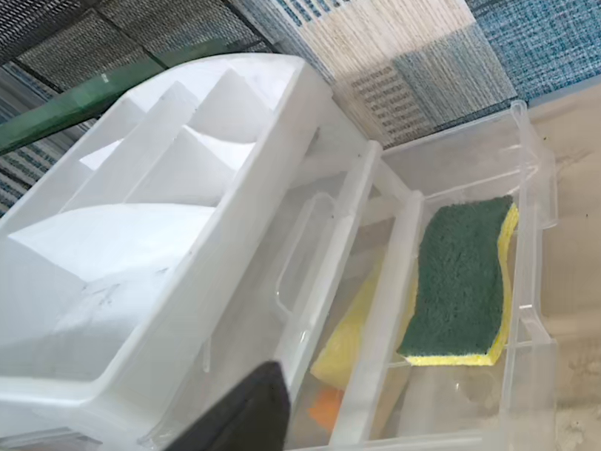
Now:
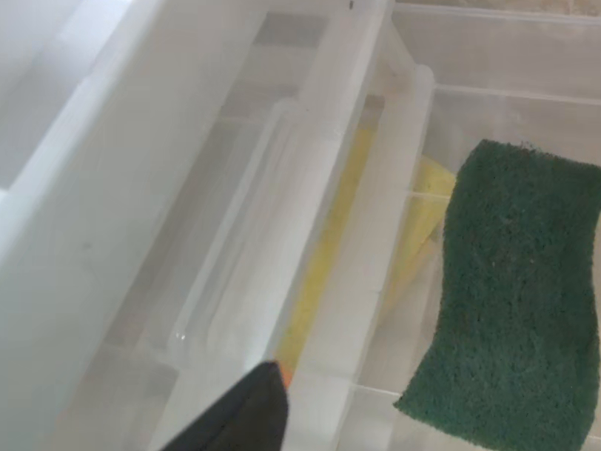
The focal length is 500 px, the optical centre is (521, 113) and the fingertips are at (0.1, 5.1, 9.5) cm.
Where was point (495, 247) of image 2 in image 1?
[445, 254]
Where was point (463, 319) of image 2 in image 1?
[430, 295]
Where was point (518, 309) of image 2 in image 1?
[457, 279]
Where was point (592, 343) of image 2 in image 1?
[497, 281]
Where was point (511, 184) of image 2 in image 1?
[454, 222]
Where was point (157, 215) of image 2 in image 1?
[256, 240]
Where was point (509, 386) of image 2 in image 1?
[454, 318]
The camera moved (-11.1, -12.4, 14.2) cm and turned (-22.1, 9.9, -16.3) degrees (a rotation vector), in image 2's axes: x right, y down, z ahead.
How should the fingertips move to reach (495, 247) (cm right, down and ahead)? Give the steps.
Match in image 1: (445, 254)
Lens distortion: small
Without the rotation = (445, 254) rotated by (22.1, -9.9, 16.3) degrees = (346, 21)
Disparity in y = 21 - 247 = -226 px
Pixels from centre = 21 - 113 = -92 px
Depth = (focal length · move down - pixels from centre · move ahead) / disparity = (500 · (-12.4) - (-92) · 14.2) / (-226) = (-6200 - (-1306.4)) / (-226) = -4893.6 / (-226) = 21.7 cm
Right of the camera ≈ -1.1 cm
Down from the camera ≈ 5.4 cm
From the fingertips = (right, down, depth) - fingertips = (-1.1, 5.4, 21.7) - (0.1, 5.1, 9.5) = (-1.2, 0.3, 12.2) cm
Between the fingers? no
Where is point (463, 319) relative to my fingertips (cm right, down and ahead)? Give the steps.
Match in image 1: (430, 295)
Lens distortion: small
Without the rotation = (430, 295) rotated by (22.1, -9.9, 16.3) degrees = (323, 56)
Disparity in y = 56 - 319 = -263 px
Pixels from centre = 56 - 113 = -57 px
Depth = (focal length · move down - pixels from centre · move ahead) / disparity = (500 · (-12.4) - (-57) · 14.2) / (-263) = (-6200 - (-809.4)) / (-263) = -5390.6 / (-263) = 20.5 cm
Right of the camera ≈ -2.4 cm
Down from the camera ≈ 7.9 cm
From the fingertips = (right, down, depth) - fingertips = (-2.4, 7.9, 20.5) - (0.1, 5.1, 9.5) = (-2.5, 2.8, 11.0) cm
Between the fingers? no
